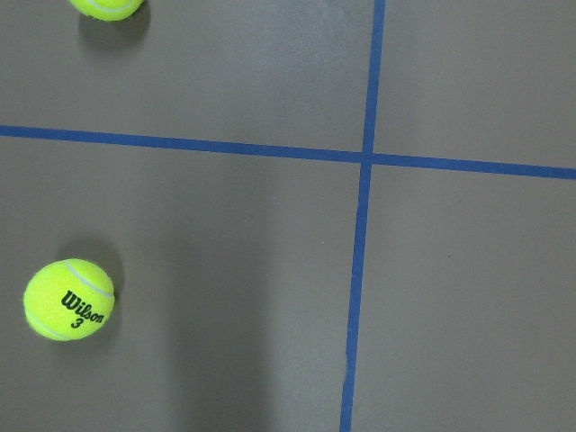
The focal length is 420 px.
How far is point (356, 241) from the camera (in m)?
0.384
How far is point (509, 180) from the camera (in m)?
0.382
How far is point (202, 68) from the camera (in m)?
0.394
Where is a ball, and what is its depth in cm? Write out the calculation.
Location: (68, 297)
Opposite edges: (63, 260), (75, 338)
Apparent size = √((75 − 63)² + (338 − 260)²) = 79 px
Physical size ≈ 6.5 cm
Depth = focal length × physical size ÷ apparent size = 420 × 6.5 ÷ 79 = 34.6 cm
